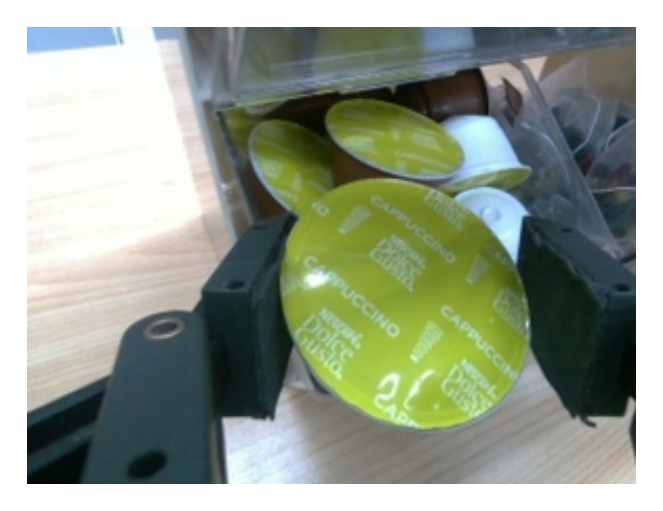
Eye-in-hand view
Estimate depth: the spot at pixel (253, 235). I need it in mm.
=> 87 mm or so.
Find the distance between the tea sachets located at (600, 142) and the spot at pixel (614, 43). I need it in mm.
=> Around 62 mm.
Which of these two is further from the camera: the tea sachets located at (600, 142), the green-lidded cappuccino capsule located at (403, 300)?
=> It would be the tea sachets.
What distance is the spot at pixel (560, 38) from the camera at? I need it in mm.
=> Its depth is about 163 mm.
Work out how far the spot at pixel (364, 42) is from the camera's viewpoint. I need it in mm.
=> 134 mm or so.
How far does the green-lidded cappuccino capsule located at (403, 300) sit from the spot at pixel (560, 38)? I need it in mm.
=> Roughly 149 mm in a straight line.
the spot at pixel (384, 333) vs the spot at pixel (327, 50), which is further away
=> The spot at pixel (327, 50) is further.
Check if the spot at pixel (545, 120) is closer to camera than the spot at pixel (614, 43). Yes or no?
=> No
